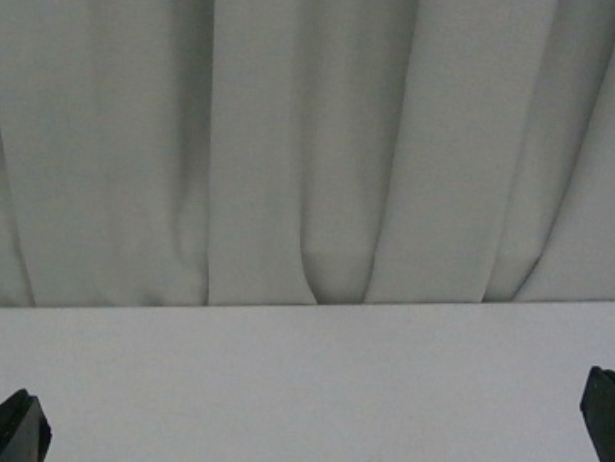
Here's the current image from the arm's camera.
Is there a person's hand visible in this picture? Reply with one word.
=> No
Estimate depth: the table at 280,388. I need it in centimetres. Format: JSON
=> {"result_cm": 48.2}
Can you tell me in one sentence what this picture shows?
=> A bare, pale surface lies in front of a grey, pleated curtain, with dark gripper fingertips poking in at the lower left and right edges.
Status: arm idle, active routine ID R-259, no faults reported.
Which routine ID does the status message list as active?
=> The active routine ID is R-259.
What's the 3D distance the table at 280,388 to the spot at pixel 386,397? I need it in centimetres. Format: JSON
=> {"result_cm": 7.5}
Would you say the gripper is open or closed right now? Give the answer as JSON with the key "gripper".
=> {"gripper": "open"}
